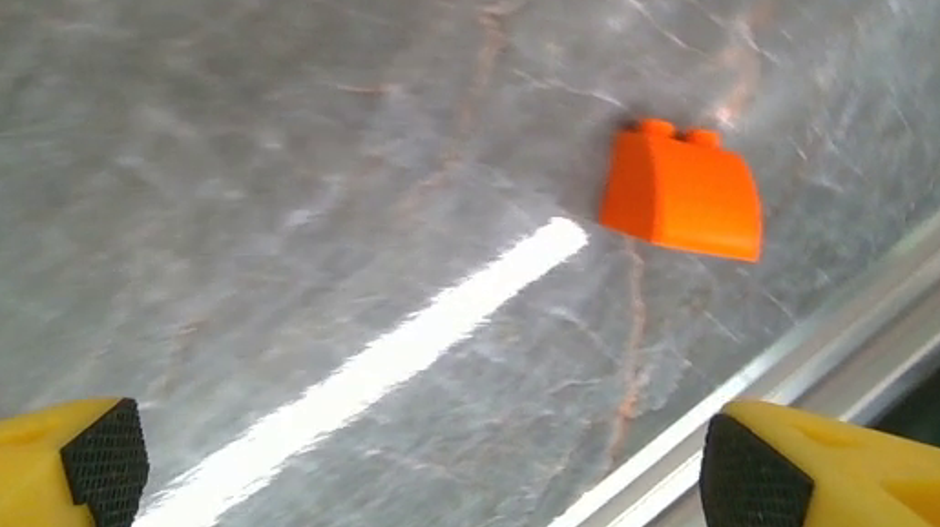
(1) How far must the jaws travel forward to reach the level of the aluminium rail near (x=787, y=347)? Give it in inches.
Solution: It's 4.7 inches.
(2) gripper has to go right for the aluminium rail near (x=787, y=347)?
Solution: Yep
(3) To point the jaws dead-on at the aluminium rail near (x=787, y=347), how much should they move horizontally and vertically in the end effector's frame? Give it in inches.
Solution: The gripper should go 4.7 inches to the right and 3.3 inches down.
